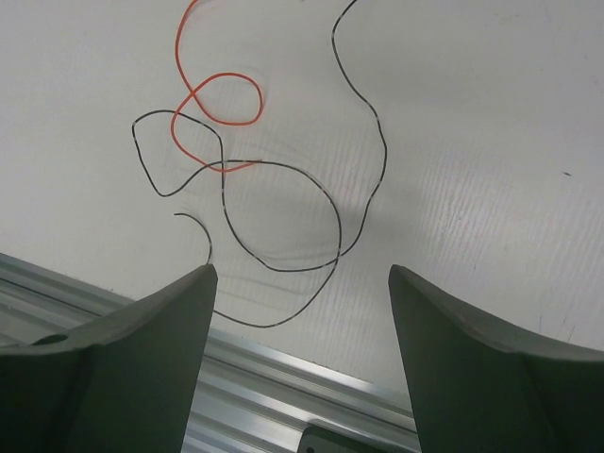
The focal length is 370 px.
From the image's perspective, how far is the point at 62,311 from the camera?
1.107ft

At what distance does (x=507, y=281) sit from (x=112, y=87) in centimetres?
34.1

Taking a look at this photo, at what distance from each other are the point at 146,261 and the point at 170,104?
5.21 inches

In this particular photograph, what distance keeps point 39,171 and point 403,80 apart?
12.61 inches

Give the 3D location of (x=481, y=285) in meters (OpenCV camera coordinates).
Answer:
(0.125, 0.038, 0.257)

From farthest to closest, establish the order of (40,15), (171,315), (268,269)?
(40,15), (268,269), (171,315)

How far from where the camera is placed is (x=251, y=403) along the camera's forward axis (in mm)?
306

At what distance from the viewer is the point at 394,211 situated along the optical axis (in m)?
0.264

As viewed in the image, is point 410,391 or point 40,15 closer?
point 410,391

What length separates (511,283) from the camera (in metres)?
0.252

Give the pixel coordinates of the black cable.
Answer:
(384, 156)

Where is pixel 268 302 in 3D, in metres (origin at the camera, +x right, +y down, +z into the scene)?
(-0.028, 0.056, 0.293)

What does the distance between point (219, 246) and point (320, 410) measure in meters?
0.154

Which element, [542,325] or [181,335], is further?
[542,325]

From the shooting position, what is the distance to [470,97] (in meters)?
0.246

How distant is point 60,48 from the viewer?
0.311 m

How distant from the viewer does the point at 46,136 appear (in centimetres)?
32.3

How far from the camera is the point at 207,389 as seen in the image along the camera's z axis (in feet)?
1.030
